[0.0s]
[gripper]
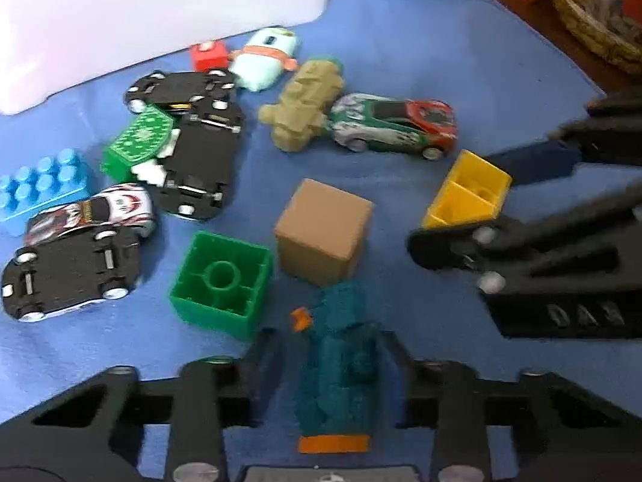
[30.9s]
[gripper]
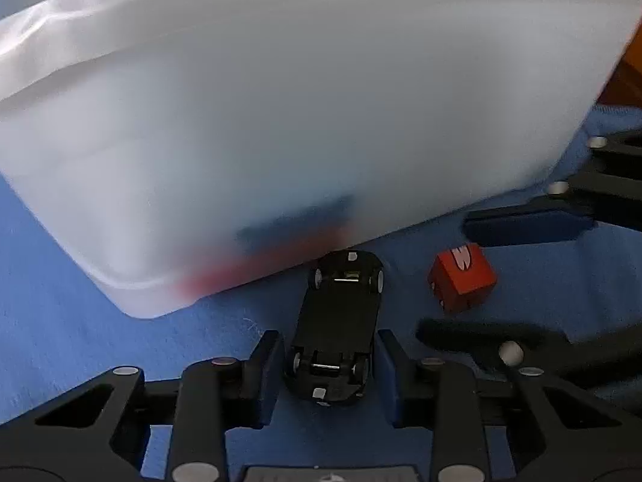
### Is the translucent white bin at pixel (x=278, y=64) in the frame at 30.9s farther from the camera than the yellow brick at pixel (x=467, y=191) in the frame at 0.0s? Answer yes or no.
No

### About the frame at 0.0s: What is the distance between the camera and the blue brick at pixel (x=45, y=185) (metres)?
0.170 m

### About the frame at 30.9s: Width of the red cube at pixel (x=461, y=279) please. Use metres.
0.026 m

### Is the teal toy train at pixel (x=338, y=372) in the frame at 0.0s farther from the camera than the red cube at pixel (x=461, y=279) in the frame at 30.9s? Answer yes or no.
No

